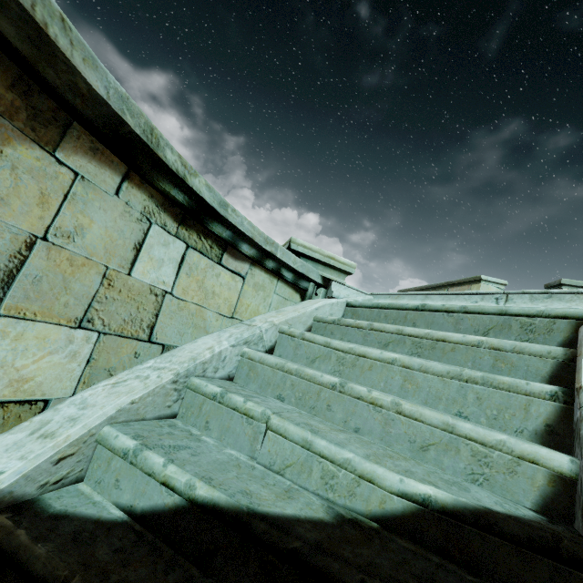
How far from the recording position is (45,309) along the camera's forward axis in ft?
4.98

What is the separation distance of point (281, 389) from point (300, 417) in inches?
15.4

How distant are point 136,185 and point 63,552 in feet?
5.92

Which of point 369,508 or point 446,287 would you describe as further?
point 446,287

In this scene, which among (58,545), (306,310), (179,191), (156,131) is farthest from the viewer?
(306,310)

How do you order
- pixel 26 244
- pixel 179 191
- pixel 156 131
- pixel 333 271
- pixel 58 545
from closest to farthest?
1. pixel 58 545
2. pixel 26 244
3. pixel 156 131
4. pixel 179 191
5. pixel 333 271

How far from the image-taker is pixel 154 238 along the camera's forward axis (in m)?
2.06

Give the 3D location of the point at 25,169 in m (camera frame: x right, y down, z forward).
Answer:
(-1.22, -0.56, 1.33)

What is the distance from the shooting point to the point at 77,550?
1044 mm

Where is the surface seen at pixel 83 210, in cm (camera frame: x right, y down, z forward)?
(-114, -44, 160)

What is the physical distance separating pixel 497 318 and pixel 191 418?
229 cm

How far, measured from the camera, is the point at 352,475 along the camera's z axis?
135 centimetres

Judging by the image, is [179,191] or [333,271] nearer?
[179,191]

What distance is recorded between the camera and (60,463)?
1304mm

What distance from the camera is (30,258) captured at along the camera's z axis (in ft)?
4.65

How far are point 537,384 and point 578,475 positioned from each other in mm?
447

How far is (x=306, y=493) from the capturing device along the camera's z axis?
136 centimetres

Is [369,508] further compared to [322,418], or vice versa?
[322,418]

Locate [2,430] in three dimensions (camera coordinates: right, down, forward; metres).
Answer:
(-1.44, 0.69, 1.45)

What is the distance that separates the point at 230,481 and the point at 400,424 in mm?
925

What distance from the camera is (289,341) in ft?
8.61

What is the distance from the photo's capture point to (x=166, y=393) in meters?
1.81

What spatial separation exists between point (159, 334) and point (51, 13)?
5.89 feet
